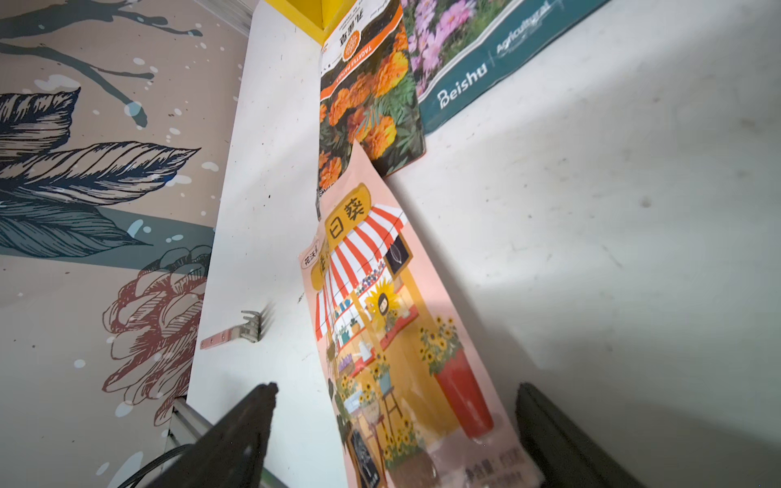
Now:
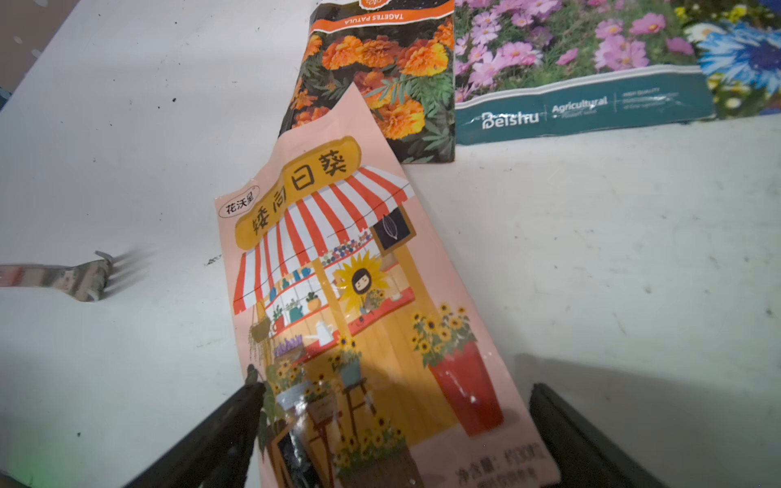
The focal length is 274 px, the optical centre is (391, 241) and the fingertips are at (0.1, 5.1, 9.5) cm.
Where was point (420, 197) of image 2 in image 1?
[407, 203]
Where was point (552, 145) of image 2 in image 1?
[508, 87]
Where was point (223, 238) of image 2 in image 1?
[305, 284]
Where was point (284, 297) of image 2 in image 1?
[337, 325]
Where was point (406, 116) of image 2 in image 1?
[382, 133]
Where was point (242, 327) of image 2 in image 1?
[322, 350]
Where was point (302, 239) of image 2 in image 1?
[341, 277]
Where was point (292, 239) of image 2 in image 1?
[336, 278]
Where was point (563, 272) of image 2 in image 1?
[538, 219]
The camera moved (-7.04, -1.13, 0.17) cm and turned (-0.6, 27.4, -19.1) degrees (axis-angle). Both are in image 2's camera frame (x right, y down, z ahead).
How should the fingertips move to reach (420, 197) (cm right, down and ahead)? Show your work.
In image 1: (407, 203)
Lens distortion: small
With the camera's turn undone = (407, 203) rotated by (0.6, -27.4, 19.1) degrees = (285, 182)
Disparity in x = 285 - 420 = -135 px
Pixels from centre = 285 - 391 = -106 px
Depth = (focal length * move right - pixels from centre * move ahead) / disparity = (274 * (-7.04) - (-106) * 0.17) / (-135) = (-1928.96 - (-18.02)) / (-135) = -1910.94 / (-135) = 14.2 cm
Right of the camera: about 1.5 cm
Down from the camera: about -2.1 cm
Offset = (right, down, depth) - fingertips = (1.5, -2.1, 14.2) - (0.1, 5.1, 9.5) = (1.4, -7.2, 4.7) cm
Between the fingers? no
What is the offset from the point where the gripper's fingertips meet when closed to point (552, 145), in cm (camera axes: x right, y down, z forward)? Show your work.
In image 1: (508, 87)
Lens distortion: small
With the camera's turn undone = (508, 87) rotated by (0.6, -27.4, 19.1) degrees = (412, 122)
Disparity in x = 412 - 552 = -140 px
Pixels from centre = 412 - 391 = 21 px
Depth = (focal length * move right - pixels from centre * move ahead) / disparity = (274 * (-7.04) - 21 * 0.17) / (-140) = (-1928.96 - 3.57) / (-140) = -1932.53 / (-140) = 13.8 cm
Right of the camera: about 8.1 cm
Down from the camera: about -4.5 cm
Offset = (right, down, depth) - fingertips = (8.1, -4.5, 13.8) - (0.1, 5.1, 9.5) = (8.0, -9.6, 4.3) cm
Between the fingers? no
